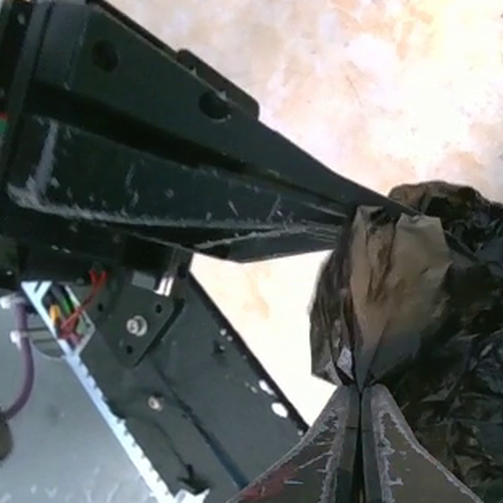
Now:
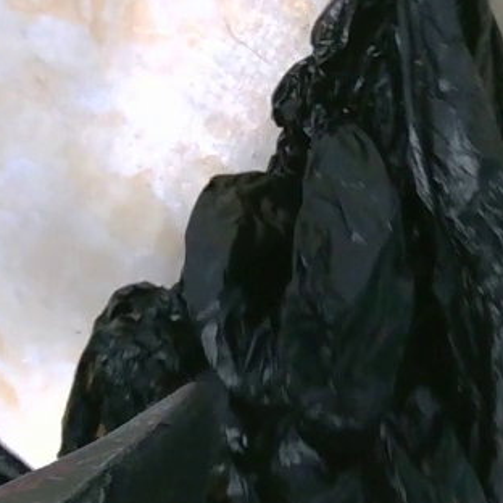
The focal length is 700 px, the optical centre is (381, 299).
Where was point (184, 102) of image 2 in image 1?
[455, 109]
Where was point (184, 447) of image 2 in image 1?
on the gripper
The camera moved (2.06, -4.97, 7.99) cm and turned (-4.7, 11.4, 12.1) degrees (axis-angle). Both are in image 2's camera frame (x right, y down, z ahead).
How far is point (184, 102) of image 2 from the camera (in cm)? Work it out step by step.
Match in image 1: (455, 109)
Lens distortion: small
Corrected for the turn = (455, 109) rotated by (4.7, -11.4, -12.1) degrees = (267, 48)
Disparity in x = 267 - 184 = 83 px
Pixels from centre = 267 - 381 = -114 px
Depth = (focal length · move right - pixels from centre · move ahead) / disparity = (700 · 2.06 - (-114) · 7.99) / 83 = (1442 - (-910.86)) / 83 = 2352.86 / 83 = 28.3 cm
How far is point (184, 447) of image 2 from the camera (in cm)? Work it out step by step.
Match in image 1: it moves with the camera, so can't triangulate
Estimated depth ≈ 12.5 cm
